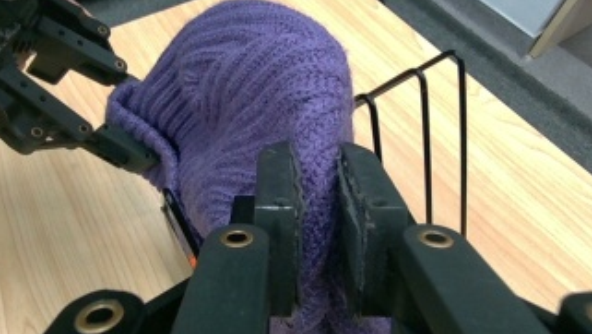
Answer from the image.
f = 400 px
> checking depth order, the surface at (552, 174) or the purple knit seen at (318, 196) nearer the camera?
A: the purple knit seen at (318, 196)
B: the surface at (552, 174)
A
> how far is the purple knit seen at (318, 196) from the surface at (236, 148) in real life
A: 30 mm
B: 57 mm
C: 108 mm
B
> Need depth of the surface at (236, 148) from the camera.
A: 298 mm
B: 70 mm
C: 144 mm
D: 614 mm
C
